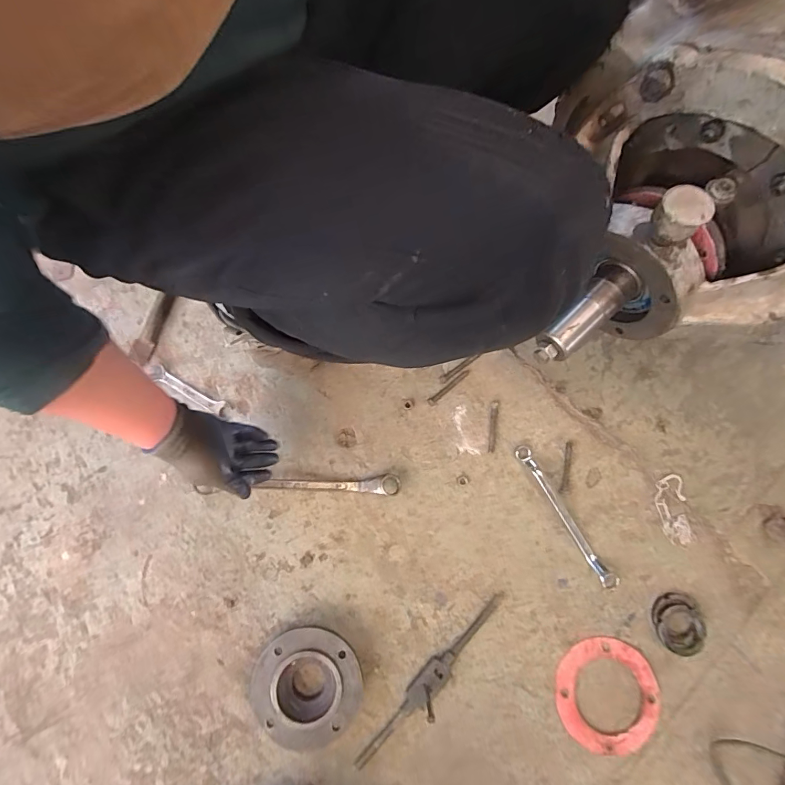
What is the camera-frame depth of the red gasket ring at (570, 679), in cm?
61.5
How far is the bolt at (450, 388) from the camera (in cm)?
70.7
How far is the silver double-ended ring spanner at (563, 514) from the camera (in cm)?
66.1
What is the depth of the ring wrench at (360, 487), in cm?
66.1
